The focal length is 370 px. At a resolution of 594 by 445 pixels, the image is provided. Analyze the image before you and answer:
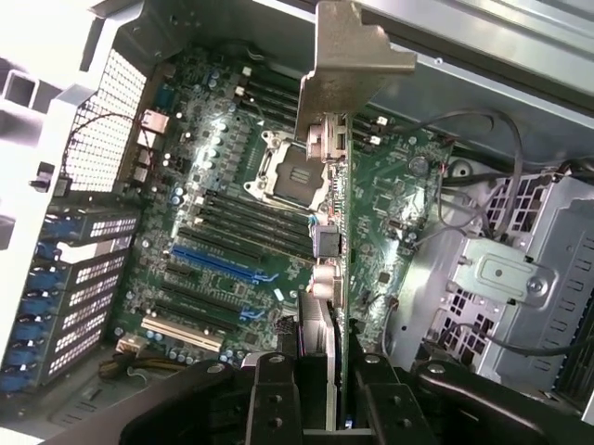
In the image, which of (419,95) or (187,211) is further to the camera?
(187,211)

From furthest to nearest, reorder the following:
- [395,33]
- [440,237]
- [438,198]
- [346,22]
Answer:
[440,237], [438,198], [395,33], [346,22]

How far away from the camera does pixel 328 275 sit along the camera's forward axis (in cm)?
14.2

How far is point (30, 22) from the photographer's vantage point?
386mm

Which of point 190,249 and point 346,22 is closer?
point 346,22

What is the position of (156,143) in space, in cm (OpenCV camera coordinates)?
(-13.9, -8.3, 36.2)

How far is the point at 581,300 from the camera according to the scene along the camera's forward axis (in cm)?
31.9

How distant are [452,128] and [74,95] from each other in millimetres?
323

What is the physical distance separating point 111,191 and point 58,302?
113 mm

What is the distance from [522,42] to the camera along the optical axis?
0.41 meters

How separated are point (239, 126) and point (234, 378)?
315 millimetres

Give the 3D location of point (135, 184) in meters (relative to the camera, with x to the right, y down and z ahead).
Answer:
(-0.164, -0.043, 0.372)

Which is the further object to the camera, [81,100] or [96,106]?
[96,106]

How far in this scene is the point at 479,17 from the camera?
408 millimetres

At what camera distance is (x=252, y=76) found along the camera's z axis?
0.37 meters

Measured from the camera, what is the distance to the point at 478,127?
0.33m

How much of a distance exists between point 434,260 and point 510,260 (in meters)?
0.10

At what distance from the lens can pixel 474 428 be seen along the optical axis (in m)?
0.09

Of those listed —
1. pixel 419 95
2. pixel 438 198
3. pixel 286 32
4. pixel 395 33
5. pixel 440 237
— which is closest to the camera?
pixel 395 33

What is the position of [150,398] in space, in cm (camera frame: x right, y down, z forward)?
(-3.5, 4.1, 8.6)

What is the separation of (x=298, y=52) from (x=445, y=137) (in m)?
0.18

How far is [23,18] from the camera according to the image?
0.39 meters

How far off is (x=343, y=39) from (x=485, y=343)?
1.065 feet
